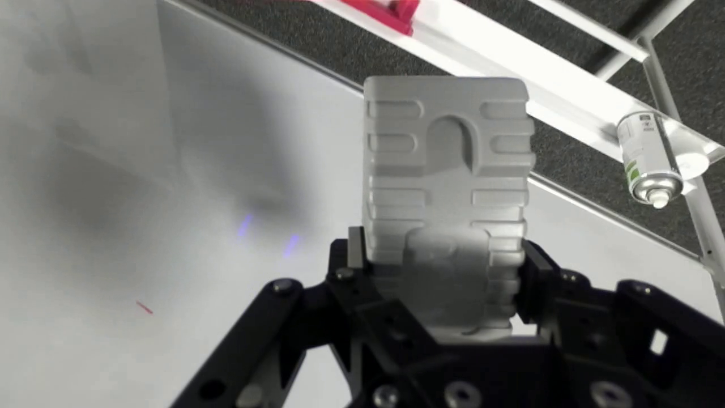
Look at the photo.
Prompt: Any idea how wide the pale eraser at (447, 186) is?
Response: 5.6 centimeters.

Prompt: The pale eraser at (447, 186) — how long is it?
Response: 9.4 centimeters.

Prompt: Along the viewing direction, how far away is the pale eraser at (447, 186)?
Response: 13.4 centimeters.

